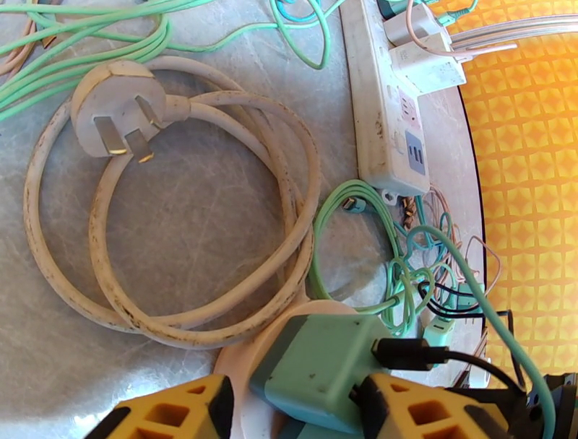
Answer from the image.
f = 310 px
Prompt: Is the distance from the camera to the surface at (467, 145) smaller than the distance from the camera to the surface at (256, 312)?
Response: nope

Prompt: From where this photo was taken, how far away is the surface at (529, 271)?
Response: 0.532 m

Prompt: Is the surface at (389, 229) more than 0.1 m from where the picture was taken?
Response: yep

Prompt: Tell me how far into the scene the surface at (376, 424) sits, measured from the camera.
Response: 0.068 m

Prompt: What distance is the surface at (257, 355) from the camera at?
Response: 0.110 m

